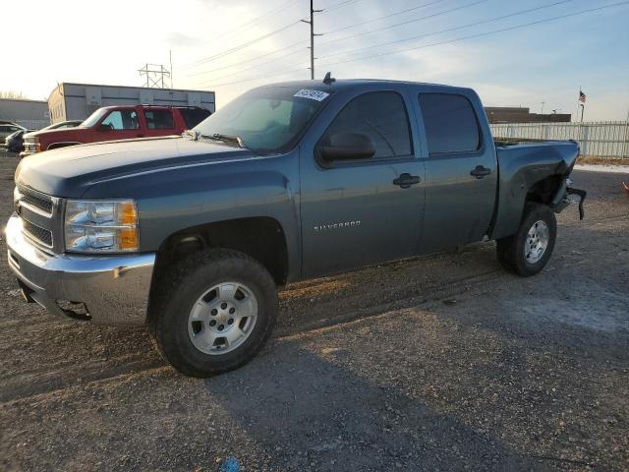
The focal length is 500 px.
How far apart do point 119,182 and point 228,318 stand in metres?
1.10

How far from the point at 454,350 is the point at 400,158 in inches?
61.0

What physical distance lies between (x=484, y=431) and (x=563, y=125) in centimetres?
2762

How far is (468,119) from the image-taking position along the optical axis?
472 cm

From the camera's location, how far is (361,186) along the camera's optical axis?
3.73 m

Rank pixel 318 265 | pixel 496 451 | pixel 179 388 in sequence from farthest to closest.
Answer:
pixel 318 265 > pixel 179 388 > pixel 496 451

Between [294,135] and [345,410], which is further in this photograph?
[294,135]

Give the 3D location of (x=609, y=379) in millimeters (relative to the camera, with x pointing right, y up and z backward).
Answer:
(1977, -957, -3326)

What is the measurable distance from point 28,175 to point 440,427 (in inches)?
119

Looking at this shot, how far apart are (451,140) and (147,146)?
2610 mm

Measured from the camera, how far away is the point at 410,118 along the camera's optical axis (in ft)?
13.7

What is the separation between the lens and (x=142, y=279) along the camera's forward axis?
2871 millimetres

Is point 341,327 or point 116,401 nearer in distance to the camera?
point 116,401

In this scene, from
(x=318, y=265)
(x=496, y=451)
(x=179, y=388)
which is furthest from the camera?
(x=318, y=265)

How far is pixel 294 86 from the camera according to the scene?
4.25 meters

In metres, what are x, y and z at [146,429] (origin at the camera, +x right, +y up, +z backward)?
(-0.92, -1.06, -2.73)

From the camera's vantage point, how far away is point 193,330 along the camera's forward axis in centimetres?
316

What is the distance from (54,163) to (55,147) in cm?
1030

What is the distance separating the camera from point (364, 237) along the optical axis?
385 cm

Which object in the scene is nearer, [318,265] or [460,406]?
[460,406]

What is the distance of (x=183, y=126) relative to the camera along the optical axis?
43.4 feet

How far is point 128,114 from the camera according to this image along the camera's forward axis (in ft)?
41.9

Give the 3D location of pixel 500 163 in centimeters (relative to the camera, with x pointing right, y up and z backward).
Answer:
(180, 70, -480)
